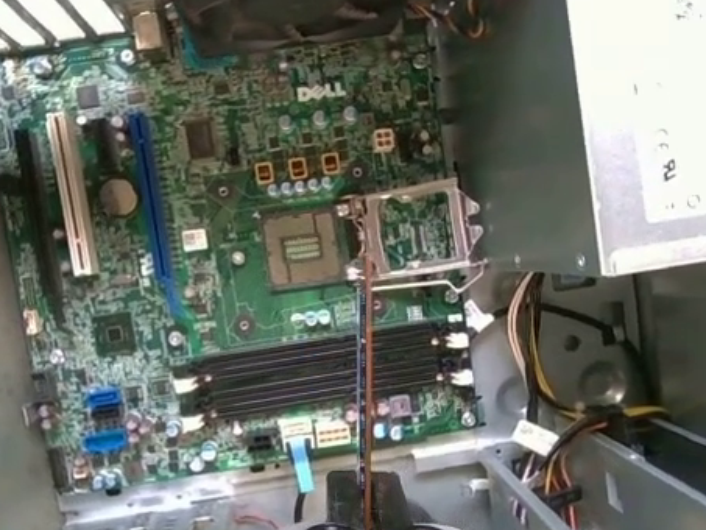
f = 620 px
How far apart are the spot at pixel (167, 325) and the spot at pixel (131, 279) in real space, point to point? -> The spot at pixel (167, 325) and the spot at pixel (131, 279) sit about 0.032 m from each other.
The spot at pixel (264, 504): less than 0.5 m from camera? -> Yes.
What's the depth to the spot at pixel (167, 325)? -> From the viewpoint of this photo, the spot at pixel (167, 325) is 0.336 m away.
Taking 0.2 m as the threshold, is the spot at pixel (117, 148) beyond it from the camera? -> Yes.
